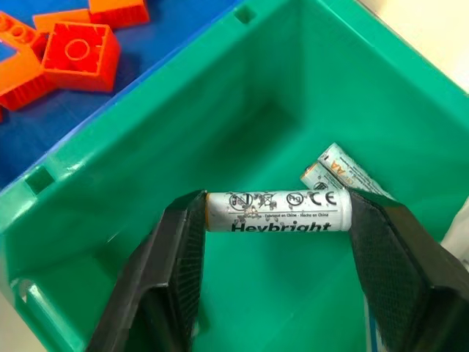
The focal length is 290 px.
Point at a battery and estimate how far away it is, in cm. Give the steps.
Position in the image: (278, 210)
Endpoints: (278, 191), (279, 231)
Span in the image = √((279 - 278)² + (231 - 191)²) = 40 px
Real span ≈ 1.4 cm
Depth = focal length × real span / span in the image = 290 × 1.4 / 40 = 10.2 cm
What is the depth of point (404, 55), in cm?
9.9
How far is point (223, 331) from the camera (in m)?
0.145
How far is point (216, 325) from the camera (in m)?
0.145
